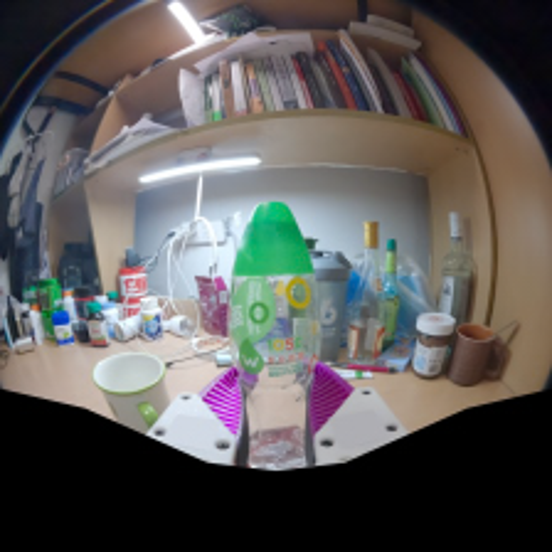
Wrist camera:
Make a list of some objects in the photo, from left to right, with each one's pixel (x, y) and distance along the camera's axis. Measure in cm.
white and green mug: [134, 383], 21.6 cm
white tube light: [210, 166], 40.1 cm
glass bottle: [457, 267], 32.6 cm

